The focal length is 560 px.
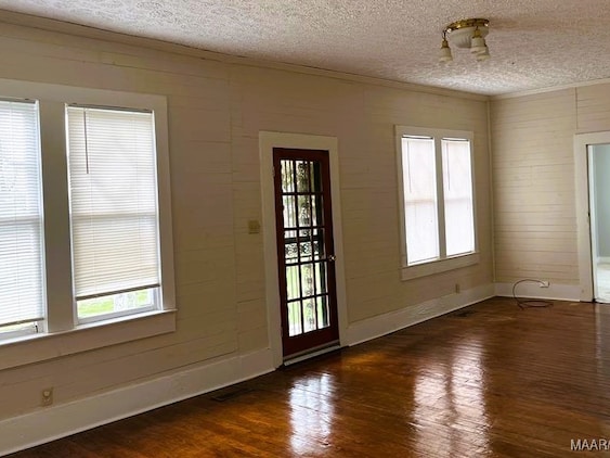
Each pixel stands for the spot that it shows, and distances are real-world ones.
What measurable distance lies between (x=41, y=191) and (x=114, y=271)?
74 centimetres

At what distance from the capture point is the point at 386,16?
3936 mm

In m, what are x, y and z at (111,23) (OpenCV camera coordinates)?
(-1.29, -1.36, 3.71)

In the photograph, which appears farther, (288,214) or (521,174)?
(521,174)

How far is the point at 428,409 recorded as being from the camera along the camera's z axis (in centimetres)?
389

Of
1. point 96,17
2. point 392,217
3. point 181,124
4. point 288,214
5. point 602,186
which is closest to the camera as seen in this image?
point 96,17

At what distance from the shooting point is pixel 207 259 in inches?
179

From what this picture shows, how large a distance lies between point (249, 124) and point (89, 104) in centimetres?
147

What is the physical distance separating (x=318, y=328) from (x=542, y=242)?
3.91m

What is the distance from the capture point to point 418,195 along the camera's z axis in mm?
6763

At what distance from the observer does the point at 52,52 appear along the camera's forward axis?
368 cm

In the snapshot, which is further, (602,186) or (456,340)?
(602,186)

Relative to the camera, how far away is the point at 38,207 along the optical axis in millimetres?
3552

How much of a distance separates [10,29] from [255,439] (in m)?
2.97

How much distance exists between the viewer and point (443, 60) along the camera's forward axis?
173 inches

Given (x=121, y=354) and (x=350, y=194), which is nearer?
(x=121, y=354)

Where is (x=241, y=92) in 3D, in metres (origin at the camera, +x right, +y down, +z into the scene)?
(-0.55, -1.17, 4.84)

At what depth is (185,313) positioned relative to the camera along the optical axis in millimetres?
4369

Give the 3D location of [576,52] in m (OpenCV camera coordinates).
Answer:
(2.59, -1.68, 5.43)

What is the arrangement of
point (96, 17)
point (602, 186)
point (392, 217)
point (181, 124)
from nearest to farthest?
point (96, 17) < point (181, 124) < point (392, 217) < point (602, 186)

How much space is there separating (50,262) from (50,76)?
1.21 m

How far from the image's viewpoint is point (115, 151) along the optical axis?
12.9ft

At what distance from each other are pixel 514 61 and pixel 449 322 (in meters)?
2.96
